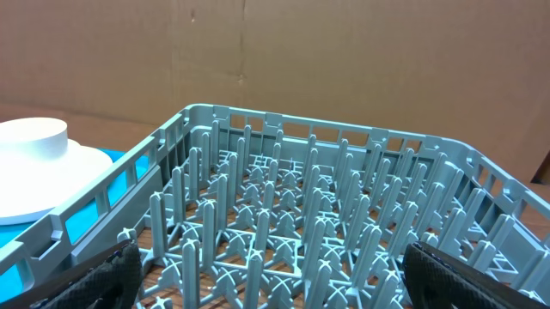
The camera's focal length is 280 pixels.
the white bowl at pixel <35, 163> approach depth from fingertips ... 23 cm
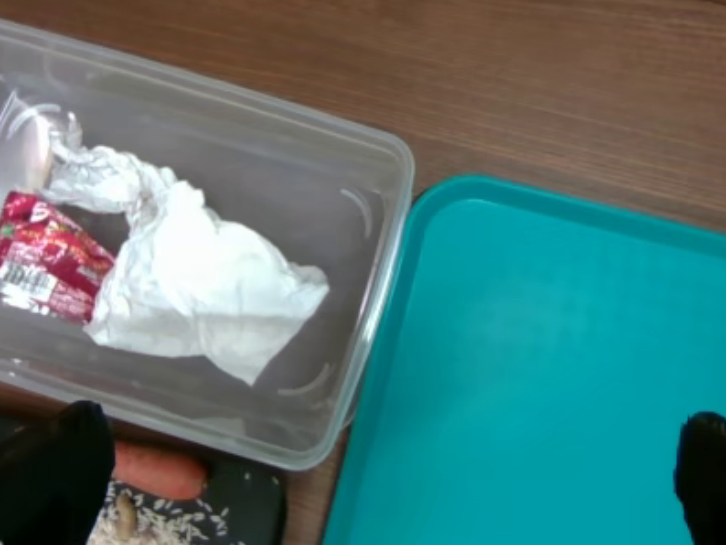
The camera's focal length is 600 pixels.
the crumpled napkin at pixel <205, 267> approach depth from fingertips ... 25 cm
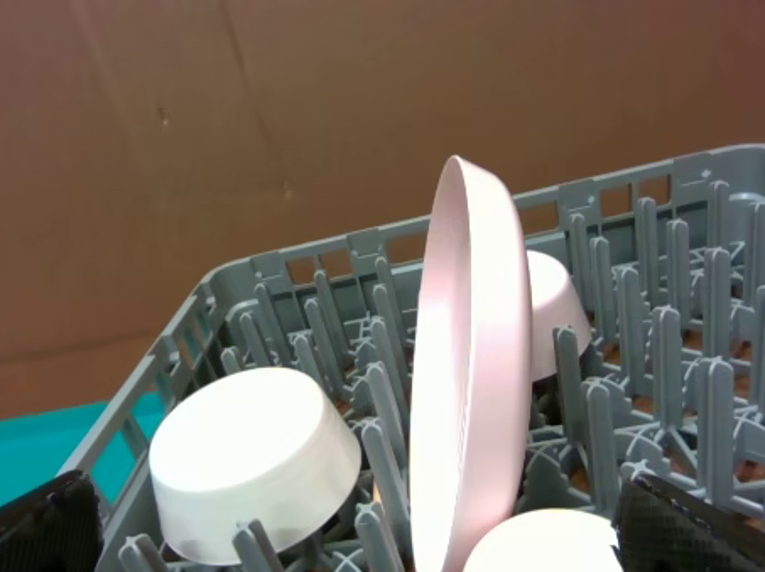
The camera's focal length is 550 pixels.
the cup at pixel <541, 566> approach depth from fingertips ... 3 cm
